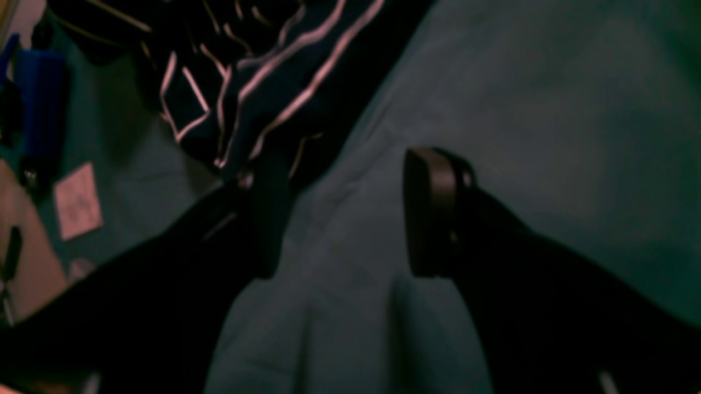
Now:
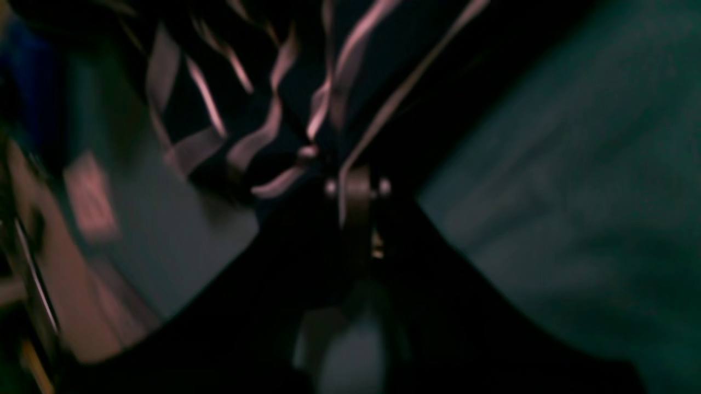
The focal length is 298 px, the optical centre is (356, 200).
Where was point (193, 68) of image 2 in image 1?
[192, 86]
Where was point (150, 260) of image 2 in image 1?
[133, 243]
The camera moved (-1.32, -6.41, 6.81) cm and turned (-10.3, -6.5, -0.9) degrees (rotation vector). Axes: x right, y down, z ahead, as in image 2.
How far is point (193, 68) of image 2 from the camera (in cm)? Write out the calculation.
Match in image 1: (192, 86)
Lens distortion: small
With the camera's turn undone = (192, 86) rotated by (10.3, 6.5, 0.9) degrees = (224, 26)
Shift in y = 26 - 68 = -42 px
Pixels from centre = 26 - 200 = -174 px
Depth = (focal length × move down - pixels from centre × move ahead) / shift = (298 × (-6.41) - (-174) × 6.81) / (-42) = (-1910.18 - (-1184.94)) / (-42) = -725.24 / (-42) = 17.3 cm
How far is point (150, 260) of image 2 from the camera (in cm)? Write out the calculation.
Match in image 1: (133, 243)
Lens distortion: small
With the camera's turn undone = (133, 243) rotated by (10.3, 6.5, 0.9) degrees = (183, 185)
Shift in y = 185 - 260 = -75 px
Pixels from centre = 185 - 200 = -15 px
Depth = (focal length × move down - pixels from centre × move ahead) / shift = (298 × (-6.41) - (-15) × 6.81) / (-75) = (-1910.18 - (-102.15)) / (-75) = -1808.03 / (-75) = 24.1 cm
